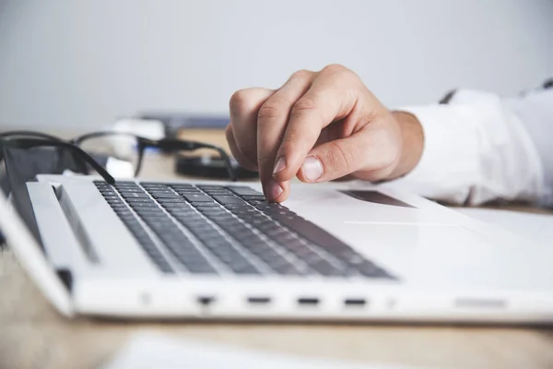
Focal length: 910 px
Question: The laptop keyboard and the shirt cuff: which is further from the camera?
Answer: shirt cuff

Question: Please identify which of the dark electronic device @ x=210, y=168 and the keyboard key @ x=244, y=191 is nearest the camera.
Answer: keyboard key

